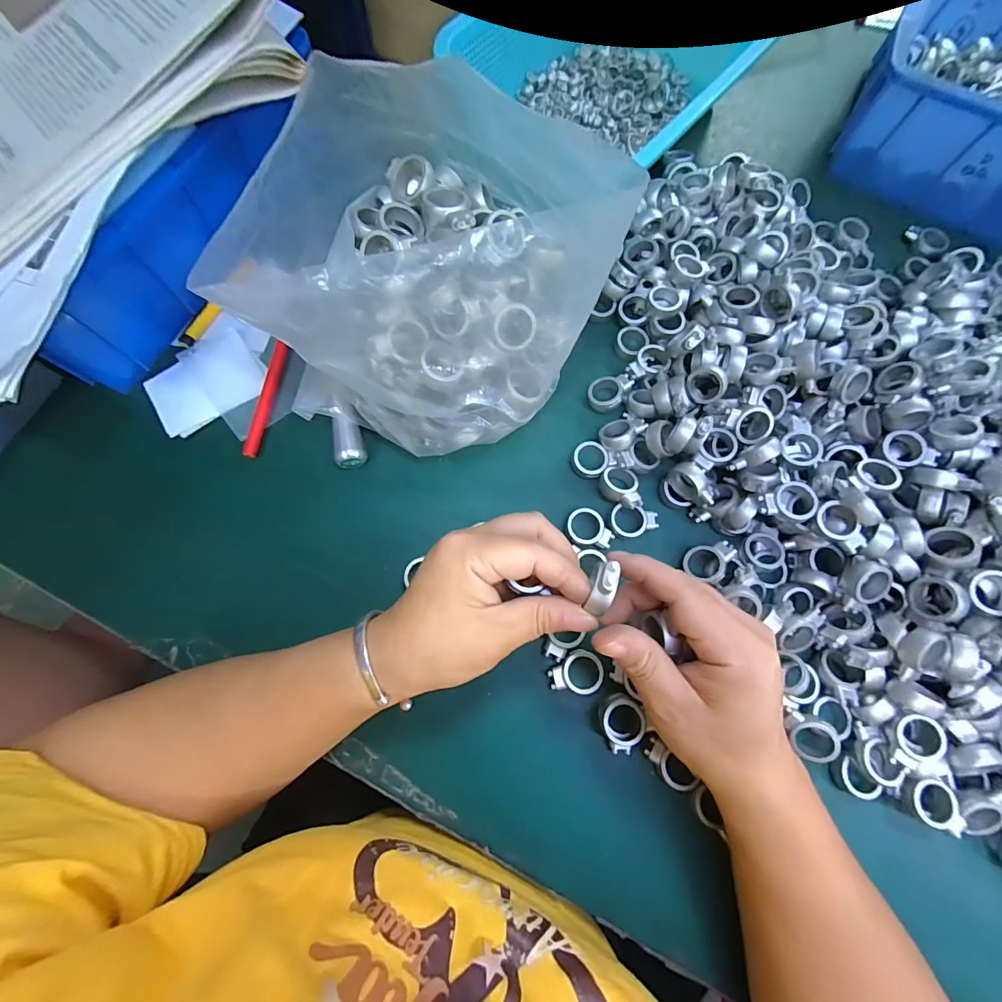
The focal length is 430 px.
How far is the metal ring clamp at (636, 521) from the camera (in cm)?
30.3
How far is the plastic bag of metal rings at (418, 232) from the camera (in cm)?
25.9
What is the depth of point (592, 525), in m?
0.29
